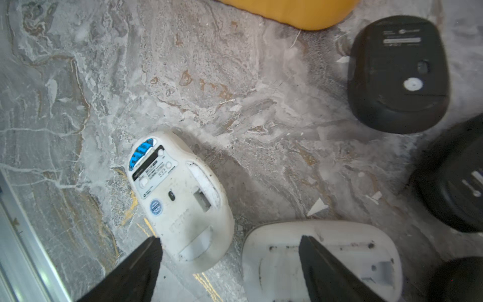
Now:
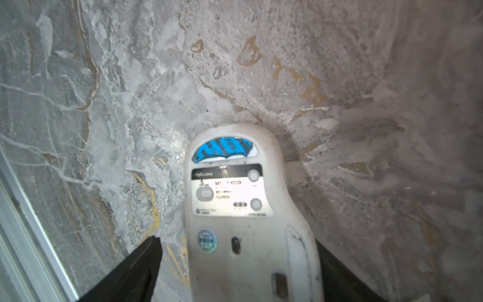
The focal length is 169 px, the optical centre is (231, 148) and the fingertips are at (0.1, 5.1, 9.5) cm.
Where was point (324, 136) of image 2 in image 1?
[235, 115]
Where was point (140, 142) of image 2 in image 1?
[120, 145]
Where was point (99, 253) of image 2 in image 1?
[88, 242]
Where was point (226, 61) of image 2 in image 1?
[172, 85]
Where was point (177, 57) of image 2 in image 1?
[142, 88]
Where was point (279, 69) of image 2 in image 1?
[203, 84]
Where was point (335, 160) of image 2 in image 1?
[245, 127]
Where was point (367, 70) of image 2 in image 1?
[250, 76]
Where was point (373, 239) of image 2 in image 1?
[278, 171]
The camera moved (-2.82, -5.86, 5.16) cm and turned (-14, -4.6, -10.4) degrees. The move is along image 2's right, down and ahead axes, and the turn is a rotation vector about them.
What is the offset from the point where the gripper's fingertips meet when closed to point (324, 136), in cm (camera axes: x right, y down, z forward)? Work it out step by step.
Match in image 1: (235, 115)
Lens distortion: small
With the camera's turn undone = (235, 115) rotated by (14, 4.6, 10.4) degrees = (260, 72)
Parallax in x = 260 - 324 = -64 px
Pixels from centre = 260 - 231 = 29 px
Depth = (focal length * move right - pixels from centre * move ahead) / parallax = (169 * (-2.82) - 29 * 5.16) / (-64) = (-476.58 - 149.64) / (-64) = -626.22 / (-64) = 9.8 cm
Right of the camera = (x - centre x) * depth / focal length = (324 - 231) * 9.8 / 169 = 5.4 cm
Down from the camera = (y - centre y) * depth / focal length = (136 - 148) * 9.8 / 169 = -0.7 cm
From the fingertips = (right, down, depth) - fingertips = (5.4, -0.7, 9.8) - (0.1, 5.1, 9.5) = (5.3, -5.8, 0.3) cm
Between the fingers? no
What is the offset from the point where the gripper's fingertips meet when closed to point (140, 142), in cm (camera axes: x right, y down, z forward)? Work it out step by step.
Match in image 1: (120, 145)
Lens distortion: small
With the camera's turn undone = (120, 145) rotated by (14, 4.6, 10.4) degrees = (140, 85)
Parallax in y = 85 - 142 = -57 px
Pixels from centre = 85 - 148 = -63 px
Depth = (focal length * move down - pixels from centre * move ahead) / parallax = (169 * (-5.86) - (-63) * 5.16) / (-57) = (-990.34 - (-325.08)) / (-57) = -665.26 / (-57) = 11.7 cm
Right of the camera = (x - centre x) * depth / focal length = (140 - 231) * 11.7 / 169 = -6.3 cm
Down from the camera = (y - centre y) * depth / focal length = (142 - 148) * 11.7 / 169 = -0.4 cm
From the fingertips = (right, down, depth) - fingertips = (-6.3, -0.4, 11.7) - (0.1, 5.1, 9.5) = (-6.4, -5.5, 2.2) cm
Between the fingers? no
